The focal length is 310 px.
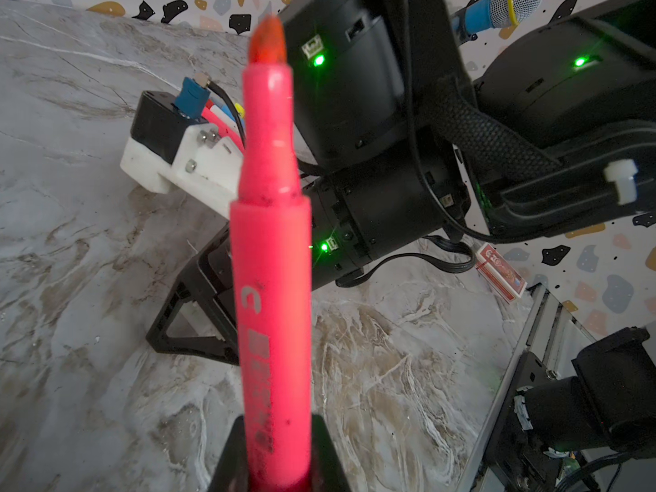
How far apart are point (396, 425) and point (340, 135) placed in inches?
10.39

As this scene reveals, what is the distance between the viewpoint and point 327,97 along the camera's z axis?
122mm

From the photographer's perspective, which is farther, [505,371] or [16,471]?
[505,371]

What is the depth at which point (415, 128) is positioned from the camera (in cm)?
13.8

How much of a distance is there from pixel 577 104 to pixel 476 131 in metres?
0.034

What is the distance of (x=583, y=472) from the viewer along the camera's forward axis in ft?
1.177

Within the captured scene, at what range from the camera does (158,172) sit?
163 mm

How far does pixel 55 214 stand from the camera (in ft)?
0.751

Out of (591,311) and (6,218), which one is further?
(591,311)

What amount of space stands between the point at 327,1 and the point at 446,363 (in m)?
0.368

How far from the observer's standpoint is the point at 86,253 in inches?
8.88

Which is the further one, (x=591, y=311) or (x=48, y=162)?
(x=591, y=311)

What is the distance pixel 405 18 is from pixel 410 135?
39 millimetres

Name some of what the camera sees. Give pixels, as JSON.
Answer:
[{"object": "neon pink pen", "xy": [272, 283]}]

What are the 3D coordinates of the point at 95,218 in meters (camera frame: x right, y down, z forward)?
(-0.206, -0.023, 0.246)

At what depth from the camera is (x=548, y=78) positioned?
0.467 feet

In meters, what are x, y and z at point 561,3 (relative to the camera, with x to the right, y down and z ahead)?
(0.344, -0.340, 0.532)

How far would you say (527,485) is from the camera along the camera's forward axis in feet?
1.047
